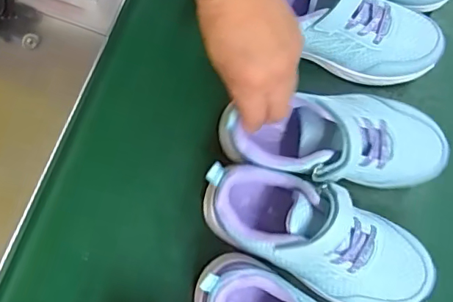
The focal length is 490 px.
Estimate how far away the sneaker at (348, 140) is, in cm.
40.1
